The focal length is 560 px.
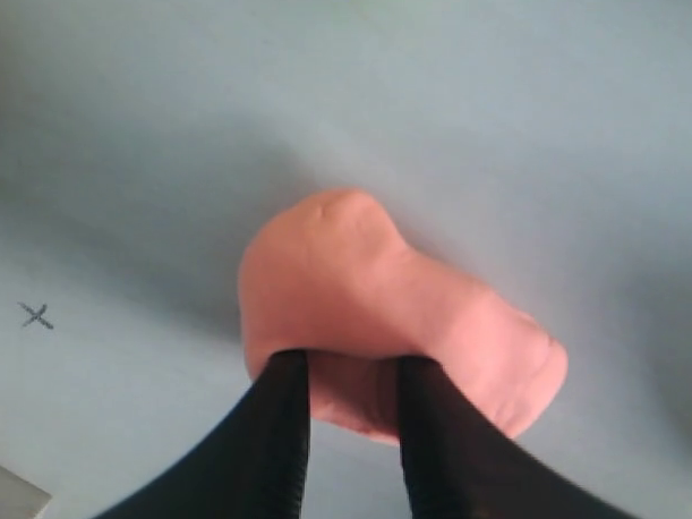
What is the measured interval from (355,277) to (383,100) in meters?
0.041

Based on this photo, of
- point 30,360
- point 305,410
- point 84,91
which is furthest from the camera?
point 30,360

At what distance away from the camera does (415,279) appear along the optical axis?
113 millimetres

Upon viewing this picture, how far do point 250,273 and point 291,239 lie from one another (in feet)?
0.042

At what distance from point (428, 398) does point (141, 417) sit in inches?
3.76

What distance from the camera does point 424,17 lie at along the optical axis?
4.57 inches

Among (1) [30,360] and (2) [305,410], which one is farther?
(1) [30,360]

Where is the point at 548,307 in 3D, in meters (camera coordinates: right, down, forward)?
(0.047, 0.011, 0.132)

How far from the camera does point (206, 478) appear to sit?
7.2cm

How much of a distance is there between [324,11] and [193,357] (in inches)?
3.59

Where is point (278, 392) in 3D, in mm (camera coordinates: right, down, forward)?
(-12, 23, 96)

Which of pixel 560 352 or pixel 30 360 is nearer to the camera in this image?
pixel 560 352

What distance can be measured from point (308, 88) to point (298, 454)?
2.99 inches

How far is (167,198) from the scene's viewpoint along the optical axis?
0.444 ft

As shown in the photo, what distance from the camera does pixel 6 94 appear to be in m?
0.133

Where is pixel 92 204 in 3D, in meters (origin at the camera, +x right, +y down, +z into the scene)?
(-0.062, -0.014, 0.138)

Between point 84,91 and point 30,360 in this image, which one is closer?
point 84,91

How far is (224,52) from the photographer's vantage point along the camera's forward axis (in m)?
0.123

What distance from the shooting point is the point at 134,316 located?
14.7 centimetres

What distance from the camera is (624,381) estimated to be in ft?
0.443

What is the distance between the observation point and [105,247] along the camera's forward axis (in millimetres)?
141

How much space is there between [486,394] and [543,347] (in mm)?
16

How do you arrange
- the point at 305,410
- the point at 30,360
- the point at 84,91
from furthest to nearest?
the point at 30,360, the point at 84,91, the point at 305,410
